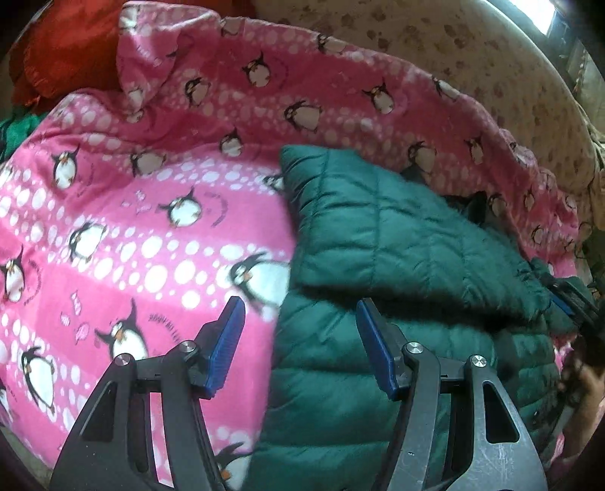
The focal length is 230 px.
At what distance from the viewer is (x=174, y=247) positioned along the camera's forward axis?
17.6 cm

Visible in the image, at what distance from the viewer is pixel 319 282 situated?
14.5 cm

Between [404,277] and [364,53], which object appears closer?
[404,277]

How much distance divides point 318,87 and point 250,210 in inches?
8.11

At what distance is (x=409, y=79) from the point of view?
24.9cm

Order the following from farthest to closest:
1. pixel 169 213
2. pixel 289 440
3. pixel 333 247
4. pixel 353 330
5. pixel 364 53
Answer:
pixel 364 53 → pixel 169 213 → pixel 333 247 → pixel 353 330 → pixel 289 440

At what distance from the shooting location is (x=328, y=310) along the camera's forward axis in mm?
140

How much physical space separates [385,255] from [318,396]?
0.103m

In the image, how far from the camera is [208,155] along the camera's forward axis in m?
0.273

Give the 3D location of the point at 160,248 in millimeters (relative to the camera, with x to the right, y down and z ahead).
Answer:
(-117, 0, 172)

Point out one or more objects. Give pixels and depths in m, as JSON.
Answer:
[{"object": "pink penguin blanket", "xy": [151, 226], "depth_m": 0.186}]

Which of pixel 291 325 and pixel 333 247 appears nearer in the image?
pixel 291 325

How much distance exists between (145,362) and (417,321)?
0.168 meters

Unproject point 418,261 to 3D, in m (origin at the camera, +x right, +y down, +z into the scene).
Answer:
(0.090, 0.010, 0.161)

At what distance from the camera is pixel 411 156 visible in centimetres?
30.3

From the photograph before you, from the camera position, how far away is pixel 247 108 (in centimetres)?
28.0

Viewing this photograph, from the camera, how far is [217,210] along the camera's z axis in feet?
0.697

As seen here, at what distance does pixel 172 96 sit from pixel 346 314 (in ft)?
1.080
